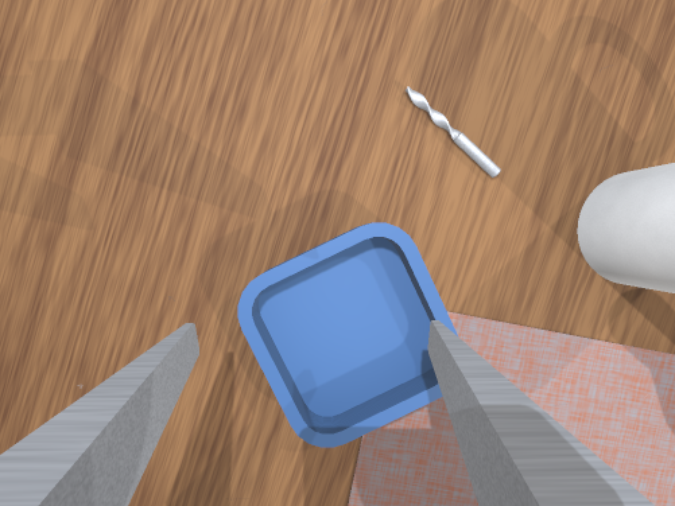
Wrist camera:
<question>Find the depth of the tray near (346, 333).</question>
<answer>~211 millimetres</answer>
<question>Find the depth of point (507, 47).</question>
<answer>~208 millimetres</answer>
<question>Find the depth of point (221, 150).</question>
<answer>~206 millimetres</answer>
<question>Find the depth of point (470, 222).</question>
<answer>~214 millimetres</answer>
